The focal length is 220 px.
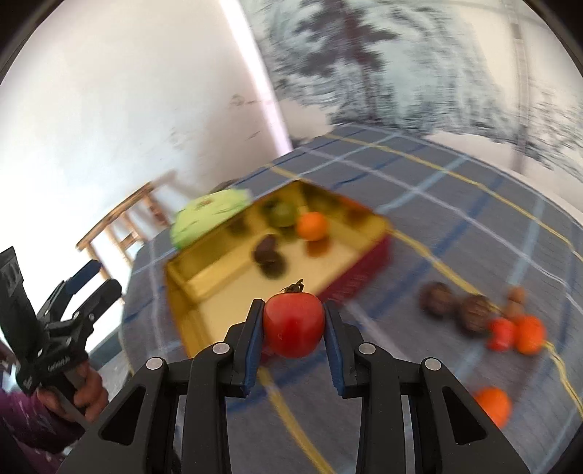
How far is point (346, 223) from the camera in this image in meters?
0.295

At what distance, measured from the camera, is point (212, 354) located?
0.235 ft

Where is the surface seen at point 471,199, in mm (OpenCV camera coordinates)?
(288, -76, 270)

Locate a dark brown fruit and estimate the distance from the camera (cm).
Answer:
(266, 250), 26.8 cm

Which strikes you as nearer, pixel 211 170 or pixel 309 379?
pixel 309 379

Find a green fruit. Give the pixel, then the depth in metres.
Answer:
(282, 214), 0.312 metres

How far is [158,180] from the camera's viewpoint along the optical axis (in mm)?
827

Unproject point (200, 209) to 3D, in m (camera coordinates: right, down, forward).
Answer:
(-0.138, -0.057, 0.318)

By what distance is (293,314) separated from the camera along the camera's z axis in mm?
100

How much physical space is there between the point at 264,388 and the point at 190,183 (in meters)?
0.968

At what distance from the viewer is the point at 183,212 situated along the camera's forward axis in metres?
0.324

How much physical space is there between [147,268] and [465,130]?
2.738 ft

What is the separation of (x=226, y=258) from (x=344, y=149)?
37.9cm

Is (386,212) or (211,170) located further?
(211,170)

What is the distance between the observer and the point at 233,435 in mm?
143

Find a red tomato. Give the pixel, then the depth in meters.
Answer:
(293,325), 0.097 meters

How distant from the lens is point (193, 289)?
0.288 meters

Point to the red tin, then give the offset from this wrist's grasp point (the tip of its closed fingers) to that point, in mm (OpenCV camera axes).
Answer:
[182,310], offset (-128, 38, 103)

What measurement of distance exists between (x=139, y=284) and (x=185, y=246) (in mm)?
136

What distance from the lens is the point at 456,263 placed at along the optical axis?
208 mm
